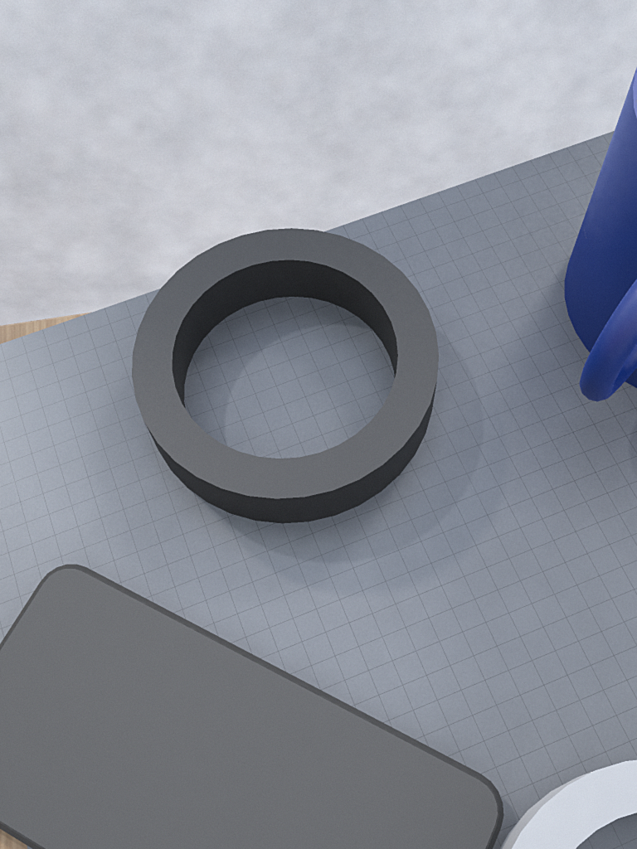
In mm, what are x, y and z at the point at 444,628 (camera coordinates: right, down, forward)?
(40, 65, 299)

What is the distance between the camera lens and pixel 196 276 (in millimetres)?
330

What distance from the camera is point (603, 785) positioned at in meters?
0.256

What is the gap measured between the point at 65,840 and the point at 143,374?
0.473ft

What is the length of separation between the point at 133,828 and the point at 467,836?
3.76 inches

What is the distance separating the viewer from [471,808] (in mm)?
269

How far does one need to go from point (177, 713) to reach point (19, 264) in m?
0.622

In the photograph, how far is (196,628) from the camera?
0.967ft

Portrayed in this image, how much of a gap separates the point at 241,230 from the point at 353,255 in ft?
1.674

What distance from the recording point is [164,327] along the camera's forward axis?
32.2 cm

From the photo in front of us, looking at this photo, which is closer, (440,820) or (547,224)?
(440,820)

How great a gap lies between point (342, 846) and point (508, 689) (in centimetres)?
6.9

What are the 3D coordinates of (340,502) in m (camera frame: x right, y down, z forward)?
(0.007, 0.026, 0.307)

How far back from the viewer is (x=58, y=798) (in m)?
0.275

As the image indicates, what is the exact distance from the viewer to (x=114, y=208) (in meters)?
0.772

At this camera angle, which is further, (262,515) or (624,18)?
(624,18)

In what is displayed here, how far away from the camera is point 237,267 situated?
1.086 ft

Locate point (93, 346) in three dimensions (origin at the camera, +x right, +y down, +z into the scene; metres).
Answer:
(-0.083, -0.029, 0.348)

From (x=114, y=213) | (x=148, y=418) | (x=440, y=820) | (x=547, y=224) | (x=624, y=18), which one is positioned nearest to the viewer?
(x=440, y=820)

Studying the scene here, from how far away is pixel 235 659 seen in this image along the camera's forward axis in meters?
0.289

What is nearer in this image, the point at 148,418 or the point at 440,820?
the point at 440,820

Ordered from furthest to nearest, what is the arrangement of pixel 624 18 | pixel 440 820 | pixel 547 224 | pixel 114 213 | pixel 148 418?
pixel 114 213 → pixel 624 18 → pixel 547 224 → pixel 148 418 → pixel 440 820

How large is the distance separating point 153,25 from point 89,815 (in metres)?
0.509
